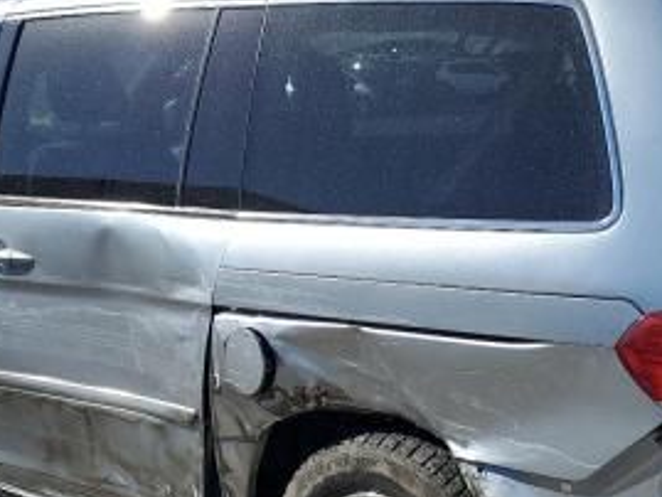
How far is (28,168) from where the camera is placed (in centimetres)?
397

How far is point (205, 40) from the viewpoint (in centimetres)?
363

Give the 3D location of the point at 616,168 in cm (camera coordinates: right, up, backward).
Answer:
(61, 17, -277)

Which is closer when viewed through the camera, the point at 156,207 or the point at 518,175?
the point at 518,175

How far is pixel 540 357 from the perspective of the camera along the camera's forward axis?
9.08 feet

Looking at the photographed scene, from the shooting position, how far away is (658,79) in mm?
2762

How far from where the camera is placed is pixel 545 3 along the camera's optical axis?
2.97 m

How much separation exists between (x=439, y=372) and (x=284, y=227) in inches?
23.8

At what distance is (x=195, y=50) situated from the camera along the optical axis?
3651 millimetres

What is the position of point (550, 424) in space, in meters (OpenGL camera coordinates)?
(0.48, -0.39, -2.78)

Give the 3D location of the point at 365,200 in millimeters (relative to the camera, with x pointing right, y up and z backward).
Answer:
(84, 117, -3155)

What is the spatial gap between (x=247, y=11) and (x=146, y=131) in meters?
0.46

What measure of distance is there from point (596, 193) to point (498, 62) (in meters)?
0.43

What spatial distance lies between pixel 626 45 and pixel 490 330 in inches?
27.0

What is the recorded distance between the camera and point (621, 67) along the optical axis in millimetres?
2812

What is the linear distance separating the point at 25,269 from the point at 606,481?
194 centimetres

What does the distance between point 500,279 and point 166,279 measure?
1052 millimetres

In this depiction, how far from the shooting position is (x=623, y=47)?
111 inches

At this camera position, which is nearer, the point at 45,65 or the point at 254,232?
the point at 254,232

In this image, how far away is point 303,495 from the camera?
3.31 m

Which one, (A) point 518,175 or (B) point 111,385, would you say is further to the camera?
(B) point 111,385
